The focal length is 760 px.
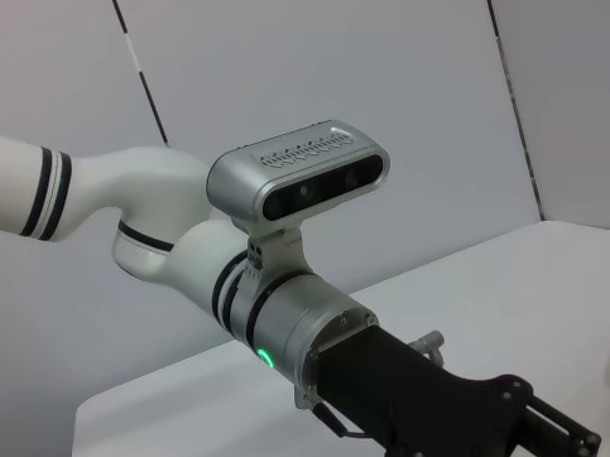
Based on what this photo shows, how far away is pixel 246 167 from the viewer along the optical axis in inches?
14.89

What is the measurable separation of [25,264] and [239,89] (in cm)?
30.8

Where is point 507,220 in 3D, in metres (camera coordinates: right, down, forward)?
(0.254, -0.010, 0.969)

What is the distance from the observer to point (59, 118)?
835 mm

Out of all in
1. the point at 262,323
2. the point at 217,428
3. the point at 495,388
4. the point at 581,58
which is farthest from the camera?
the point at 581,58

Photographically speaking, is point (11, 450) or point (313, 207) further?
point (11, 450)

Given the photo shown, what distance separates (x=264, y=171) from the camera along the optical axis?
14.75 inches

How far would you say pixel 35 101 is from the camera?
826mm

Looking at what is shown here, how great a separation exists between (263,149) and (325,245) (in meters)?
0.54

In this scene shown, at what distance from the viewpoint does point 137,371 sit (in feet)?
2.93

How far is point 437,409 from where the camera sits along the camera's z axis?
0.35m

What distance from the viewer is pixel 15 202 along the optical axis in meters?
0.47

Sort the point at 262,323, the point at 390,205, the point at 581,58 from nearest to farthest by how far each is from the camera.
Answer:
the point at 262,323
the point at 581,58
the point at 390,205

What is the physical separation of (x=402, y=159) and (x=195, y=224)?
455 millimetres

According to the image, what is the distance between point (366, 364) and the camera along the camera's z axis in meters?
0.38

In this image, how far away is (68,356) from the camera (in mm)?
873

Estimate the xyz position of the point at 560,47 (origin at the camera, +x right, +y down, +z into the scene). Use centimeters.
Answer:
(27.0, -19.1, 82.6)

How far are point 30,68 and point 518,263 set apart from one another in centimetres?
56.2

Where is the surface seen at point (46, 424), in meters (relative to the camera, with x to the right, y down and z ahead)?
(-0.299, 0.227, 0.879)

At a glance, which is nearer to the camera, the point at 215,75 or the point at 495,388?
the point at 495,388

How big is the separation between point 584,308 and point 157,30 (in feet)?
1.72

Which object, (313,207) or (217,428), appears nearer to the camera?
(313,207)

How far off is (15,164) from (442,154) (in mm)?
582
